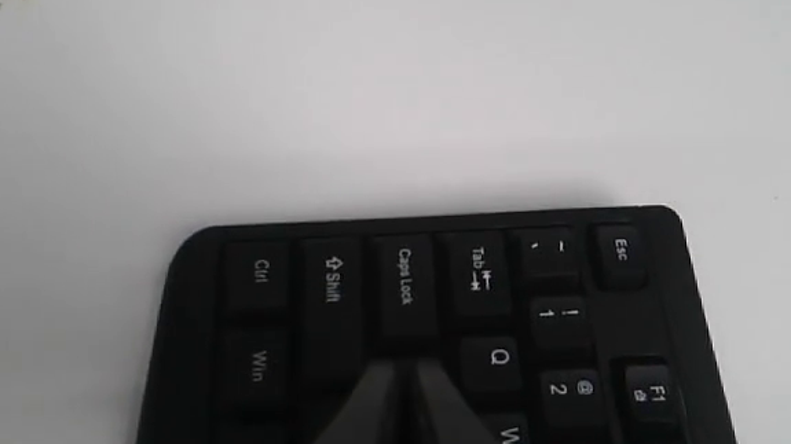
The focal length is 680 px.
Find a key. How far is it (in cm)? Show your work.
Location: (406, 285)
Edges: (402, 237), (410, 340)
Apparent size = √((410 - 402)² + (340 - 237)²) = 103 px
True size ≈ 2.8 cm
Distance = focal length · true size / apparent size = 680 · 2.8 / 103 = 18.5 cm
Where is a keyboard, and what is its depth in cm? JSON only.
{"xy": [563, 319], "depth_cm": 17.1}
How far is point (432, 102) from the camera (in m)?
0.22
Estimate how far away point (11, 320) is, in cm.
18.4
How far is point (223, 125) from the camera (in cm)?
21.3
